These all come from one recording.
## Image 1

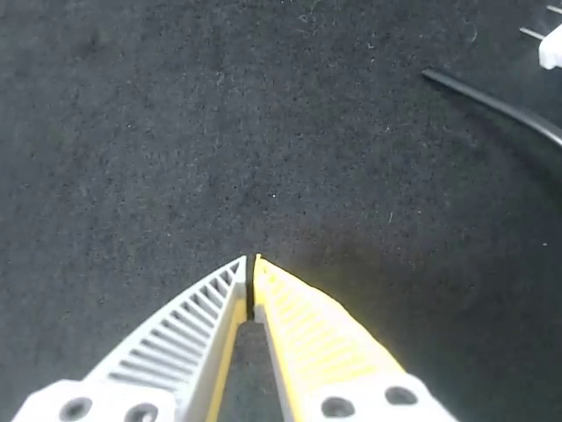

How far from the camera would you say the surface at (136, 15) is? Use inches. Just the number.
7.6
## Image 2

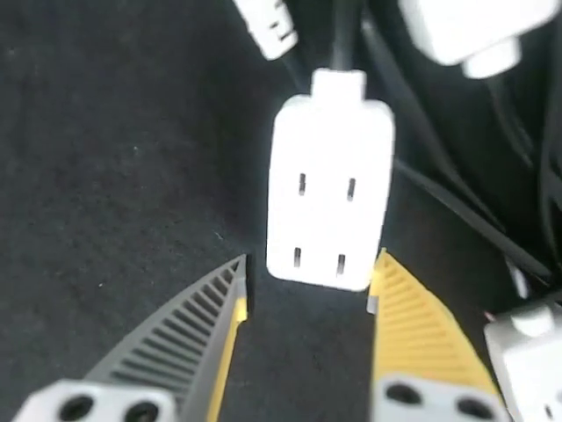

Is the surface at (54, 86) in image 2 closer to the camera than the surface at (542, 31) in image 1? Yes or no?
yes
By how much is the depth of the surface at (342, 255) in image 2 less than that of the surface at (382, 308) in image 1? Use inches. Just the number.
1.2
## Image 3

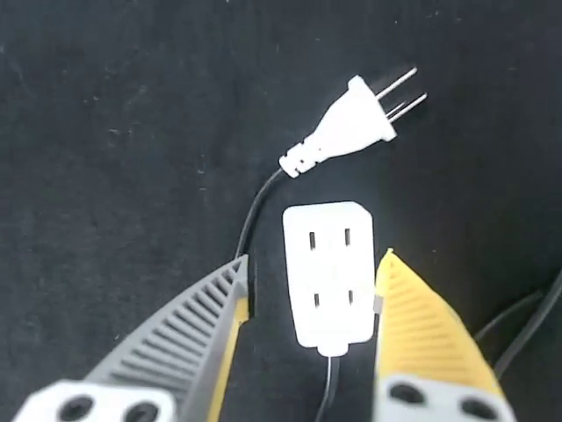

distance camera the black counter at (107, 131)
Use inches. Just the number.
5.6
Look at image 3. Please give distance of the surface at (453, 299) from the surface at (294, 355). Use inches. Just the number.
2.6
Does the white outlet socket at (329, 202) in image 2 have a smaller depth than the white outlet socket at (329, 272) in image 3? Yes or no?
yes
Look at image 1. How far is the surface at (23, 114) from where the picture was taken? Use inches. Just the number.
7.4
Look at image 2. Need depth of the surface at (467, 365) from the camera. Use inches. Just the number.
3.2
